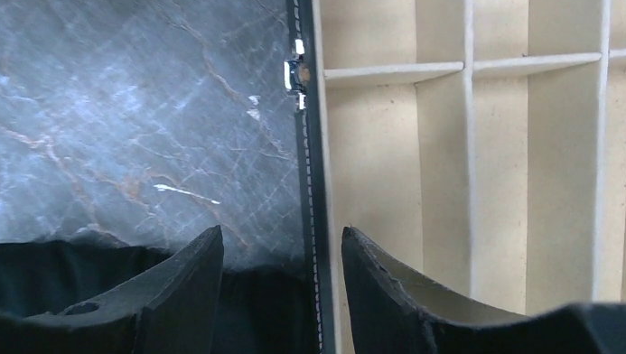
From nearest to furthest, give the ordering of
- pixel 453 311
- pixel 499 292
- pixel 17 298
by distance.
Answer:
pixel 453 311, pixel 17 298, pixel 499 292

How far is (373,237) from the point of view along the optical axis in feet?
0.696

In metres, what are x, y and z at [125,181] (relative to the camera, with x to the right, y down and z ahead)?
(-0.095, 0.003, 0.191)

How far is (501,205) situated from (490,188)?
1.2cm

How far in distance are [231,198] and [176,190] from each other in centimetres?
2.8

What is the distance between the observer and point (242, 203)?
0.659 ft

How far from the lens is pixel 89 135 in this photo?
18.7 cm

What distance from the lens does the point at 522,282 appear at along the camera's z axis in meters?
0.228

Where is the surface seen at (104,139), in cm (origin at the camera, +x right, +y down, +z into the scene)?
(-10.4, -1.9, 18.8)

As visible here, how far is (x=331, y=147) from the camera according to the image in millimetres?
204

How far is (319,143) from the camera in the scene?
15.9cm

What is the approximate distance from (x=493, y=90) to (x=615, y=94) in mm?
68

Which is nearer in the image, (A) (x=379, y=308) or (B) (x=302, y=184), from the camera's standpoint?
(A) (x=379, y=308)

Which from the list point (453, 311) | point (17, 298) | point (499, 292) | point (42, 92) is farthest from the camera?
point (499, 292)

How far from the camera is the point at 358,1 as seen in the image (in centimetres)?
19.8

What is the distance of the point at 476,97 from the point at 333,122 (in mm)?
77

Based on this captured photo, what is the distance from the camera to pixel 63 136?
0.607 feet

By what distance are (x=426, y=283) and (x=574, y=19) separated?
0.167 metres

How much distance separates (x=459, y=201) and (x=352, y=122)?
65mm

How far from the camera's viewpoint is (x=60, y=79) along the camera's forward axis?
0.598 feet

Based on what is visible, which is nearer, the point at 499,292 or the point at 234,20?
the point at 234,20

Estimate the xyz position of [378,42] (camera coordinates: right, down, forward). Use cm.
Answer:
(3.3, -6.7, 20.1)

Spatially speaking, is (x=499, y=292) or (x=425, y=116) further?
(x=499, y=292)
